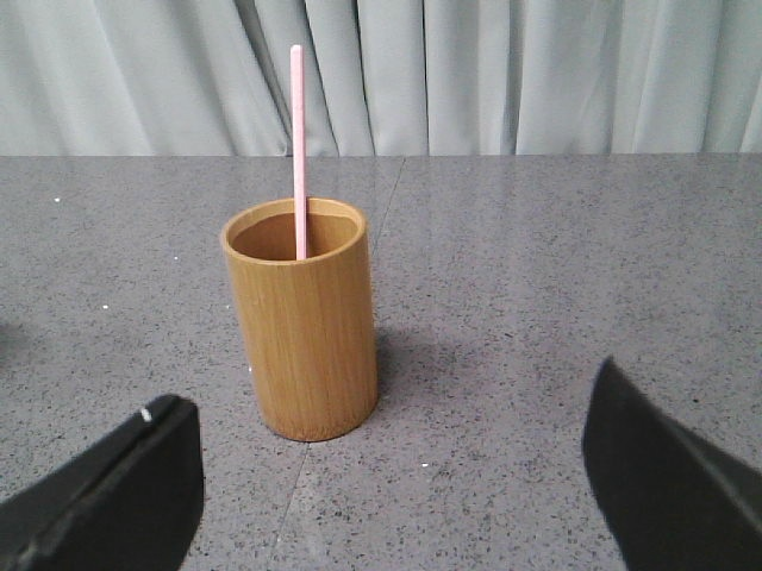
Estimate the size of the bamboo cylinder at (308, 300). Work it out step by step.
True size ≈ 14.9 cm
Edges: (286, 199), (339, 435)
Size in pixels = √((339 − 286)² + (435 − 199)²) = 242 px
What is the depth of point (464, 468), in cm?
33.9
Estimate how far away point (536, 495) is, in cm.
32.1
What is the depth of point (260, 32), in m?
0.701
